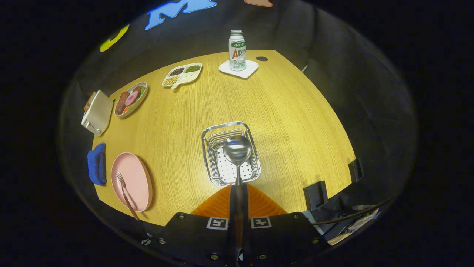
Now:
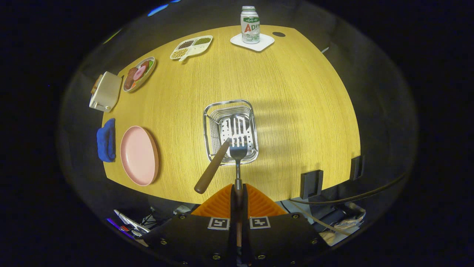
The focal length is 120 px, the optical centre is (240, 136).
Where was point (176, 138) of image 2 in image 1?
[171, 166]
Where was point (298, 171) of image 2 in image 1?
[300, 186]
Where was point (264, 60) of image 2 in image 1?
[251, 86]
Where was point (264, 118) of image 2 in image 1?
[258, 142]
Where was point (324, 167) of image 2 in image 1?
[324, 178]
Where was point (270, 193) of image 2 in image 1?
hidden
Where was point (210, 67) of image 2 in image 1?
[201, 96]
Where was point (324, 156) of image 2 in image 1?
[322, 167]
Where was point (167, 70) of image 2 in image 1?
[160, 97]
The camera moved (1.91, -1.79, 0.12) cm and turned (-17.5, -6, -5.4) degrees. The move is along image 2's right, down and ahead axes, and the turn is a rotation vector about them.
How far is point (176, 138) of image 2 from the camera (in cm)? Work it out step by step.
Match in image 1: (171, 166)
Lens distortion: too large to triangulate
Estimated depth ≈ 28.7 cm
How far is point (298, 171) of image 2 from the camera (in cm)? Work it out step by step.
Match in image 1: (300, 186)
Lens distortion: too large to triangulate
Estimated depth ≈ 25.4 cm
